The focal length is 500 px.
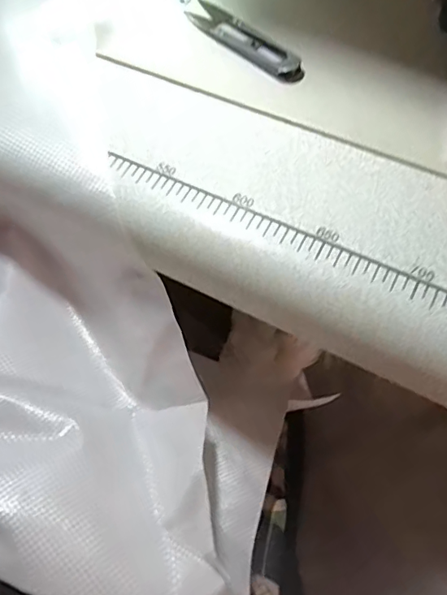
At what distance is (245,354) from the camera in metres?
0.449

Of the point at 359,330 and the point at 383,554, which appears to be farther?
the point at 383,554

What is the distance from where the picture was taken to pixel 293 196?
0.907 ft

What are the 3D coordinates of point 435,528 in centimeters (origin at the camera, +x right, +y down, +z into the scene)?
(26.5, 28.9, 63.4)

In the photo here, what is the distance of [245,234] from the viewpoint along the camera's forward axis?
0.885 feet

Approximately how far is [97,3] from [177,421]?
30.3 centimetres

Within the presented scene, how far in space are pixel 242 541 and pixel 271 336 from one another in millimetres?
166

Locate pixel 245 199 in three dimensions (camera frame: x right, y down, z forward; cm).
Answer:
(1.2, -5.4, 27.8)

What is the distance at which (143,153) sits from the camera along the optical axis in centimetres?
29.4

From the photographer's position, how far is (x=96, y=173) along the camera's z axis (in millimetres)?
292

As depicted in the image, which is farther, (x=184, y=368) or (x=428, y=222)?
(x=184, y=368)

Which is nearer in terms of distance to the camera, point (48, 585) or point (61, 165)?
point (48, 585)

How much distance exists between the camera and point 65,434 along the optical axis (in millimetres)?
303

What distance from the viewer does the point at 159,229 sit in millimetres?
277

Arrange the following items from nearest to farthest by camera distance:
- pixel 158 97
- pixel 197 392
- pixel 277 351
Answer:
pixel 158 97, pixel 197 392, pixel 277 351

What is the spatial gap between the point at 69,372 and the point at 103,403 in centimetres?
3.2

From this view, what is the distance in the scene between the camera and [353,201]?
27.3cm

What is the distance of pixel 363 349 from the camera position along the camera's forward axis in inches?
10.09

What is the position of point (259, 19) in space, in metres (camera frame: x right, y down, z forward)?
(0.026, -0.198, 0.355)

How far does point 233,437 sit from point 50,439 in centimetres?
14.2

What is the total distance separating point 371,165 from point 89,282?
0.209m

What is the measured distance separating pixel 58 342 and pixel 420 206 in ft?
0.826

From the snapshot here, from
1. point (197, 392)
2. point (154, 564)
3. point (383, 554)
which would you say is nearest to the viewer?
point (154, 564)
